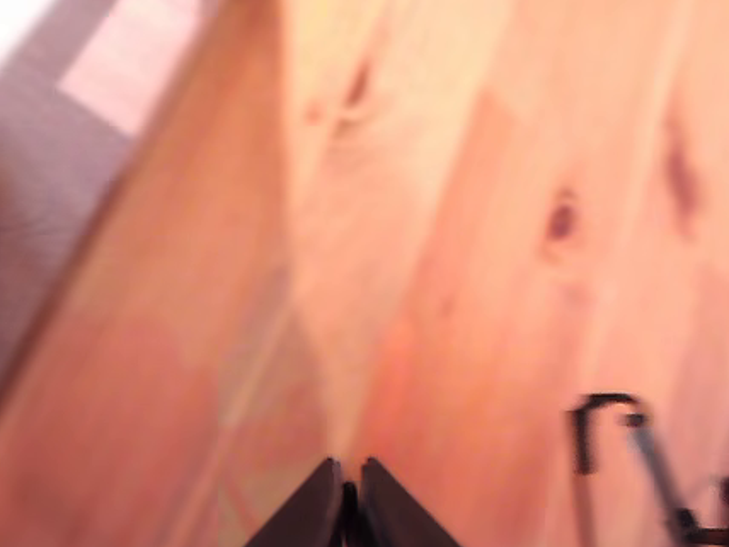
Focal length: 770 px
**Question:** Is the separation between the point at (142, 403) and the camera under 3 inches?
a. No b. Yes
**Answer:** a. No

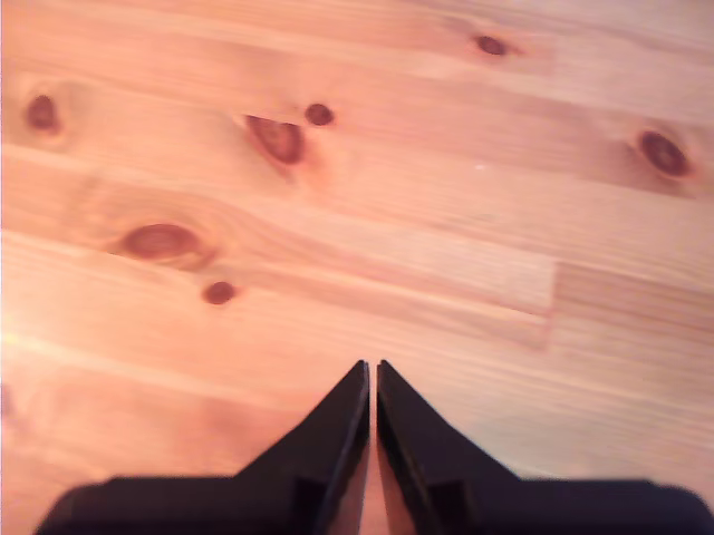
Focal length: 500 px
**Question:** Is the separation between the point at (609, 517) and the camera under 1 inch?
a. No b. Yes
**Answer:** a. No

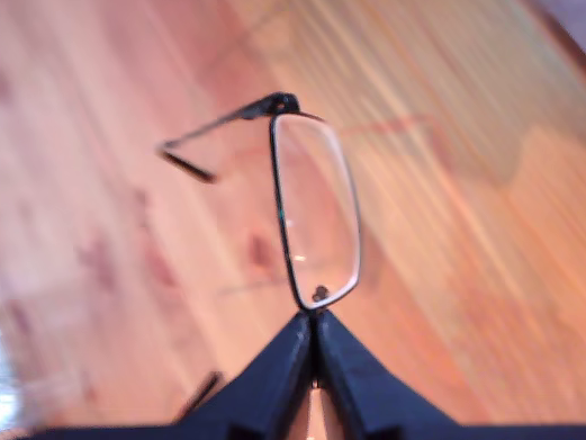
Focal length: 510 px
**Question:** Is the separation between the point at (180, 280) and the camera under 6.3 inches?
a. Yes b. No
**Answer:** b. No

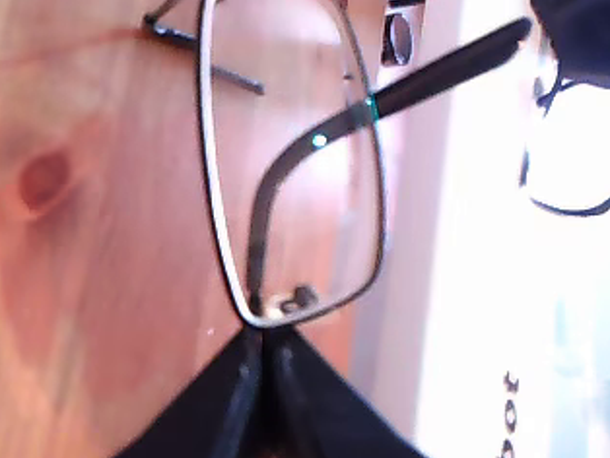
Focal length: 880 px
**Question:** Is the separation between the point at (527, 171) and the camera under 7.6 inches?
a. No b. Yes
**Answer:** a. No

